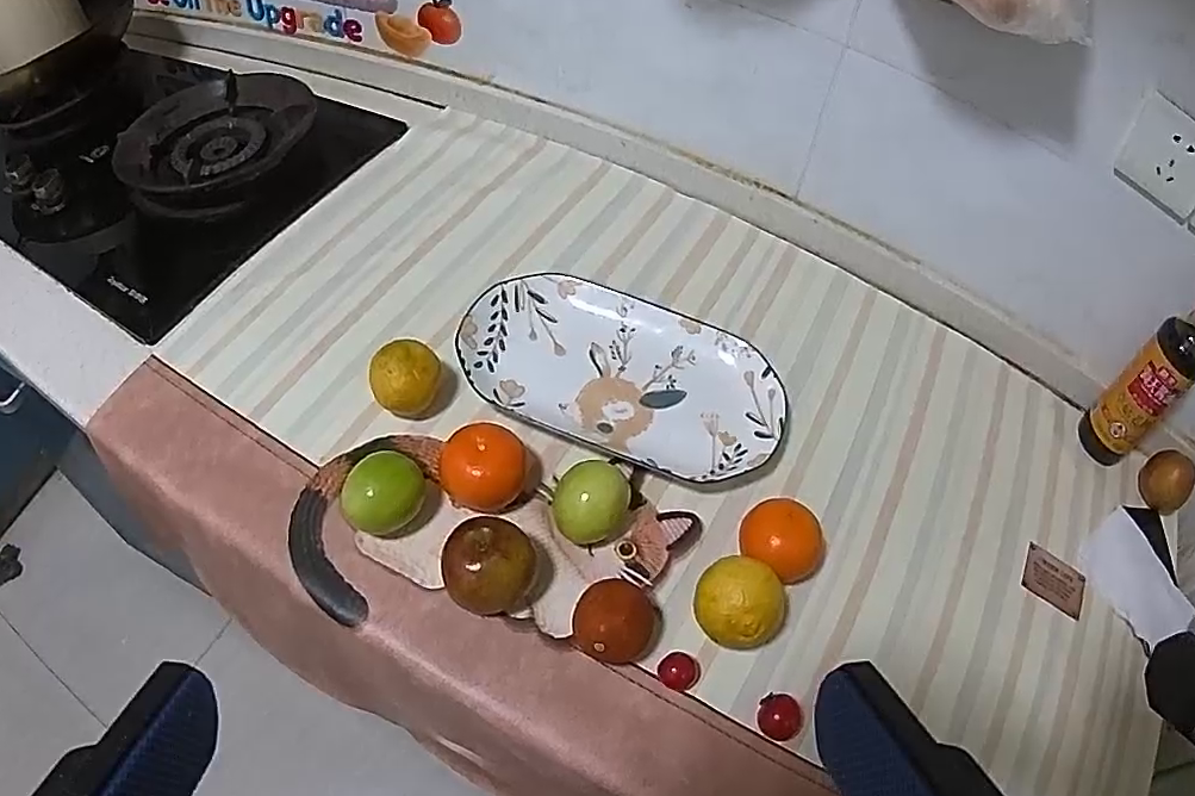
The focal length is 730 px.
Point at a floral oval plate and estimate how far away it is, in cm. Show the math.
Pixel: (616, 372)
Edge pixels: (466, 314), (781, 437)
Size in the image = √((781 - 466)² + (437 - 314)²) = 338 px
Physical size ≈ 28.2 cm
Depth = focal length × physical size / size in the image = 730 × 28.2 / 338 = 60.9 cm
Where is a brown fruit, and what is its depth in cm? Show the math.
Pixel: (616, 620)
Edge pixels: (577, 601), (651, 642)
Size in the image = √((651 - 577)² + (642 - 601)²) = 85 px
Physical size ≈ 5.6 cm
Depth = focal length × physical size / size in the image = 730 × 5.6 / 85 = 48.1 cm
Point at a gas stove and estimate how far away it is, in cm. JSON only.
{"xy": [139, 184], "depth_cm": 69.3}
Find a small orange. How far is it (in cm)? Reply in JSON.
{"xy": [782, 534], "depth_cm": 49.0}
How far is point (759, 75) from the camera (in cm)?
60.2
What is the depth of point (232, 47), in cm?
92.8
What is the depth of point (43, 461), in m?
1.389
